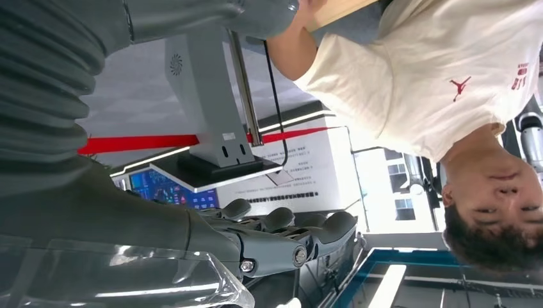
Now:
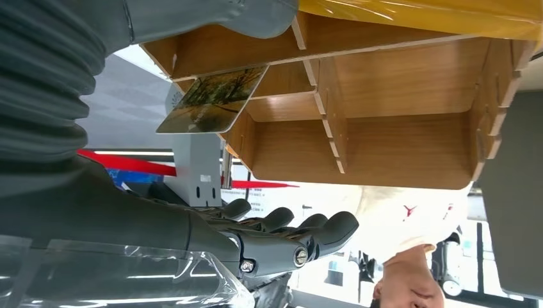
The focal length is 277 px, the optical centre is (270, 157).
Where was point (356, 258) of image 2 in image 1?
[418, 180]
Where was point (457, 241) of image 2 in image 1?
[538, 125]
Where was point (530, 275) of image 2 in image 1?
out of view
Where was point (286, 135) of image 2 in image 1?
out of view
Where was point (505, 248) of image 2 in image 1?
out of view
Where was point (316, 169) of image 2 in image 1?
out of view
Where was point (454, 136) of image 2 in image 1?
out of view
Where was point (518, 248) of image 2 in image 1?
out of view
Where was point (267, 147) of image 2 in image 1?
out of view
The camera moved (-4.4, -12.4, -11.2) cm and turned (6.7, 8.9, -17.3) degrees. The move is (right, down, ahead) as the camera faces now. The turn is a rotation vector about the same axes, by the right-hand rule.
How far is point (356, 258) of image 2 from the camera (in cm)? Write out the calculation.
Match in image 1: (418, 180)
Lens distortion: small
Without the rotation = (418, 180) rotated by (-6.7, -8.9, 17.3) degrees = (353, 245)
Shift in y = 245 − 258 = -13 px
Pixels from centre = 245 − 157 = 88 px
Depth = (focal length × move down − pixels from centre × move ahead) / shift = (277 × (-12.4) − 88 × (-11.2)) / (-13) = (-3434.8 − (-985.6)) / (-13) = -2449.2 / (-13) = 188.4 cm
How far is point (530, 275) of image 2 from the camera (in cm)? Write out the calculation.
Match in image 1: out of view, so can't triangulate
Estimated depth ≈ 23.3 cm
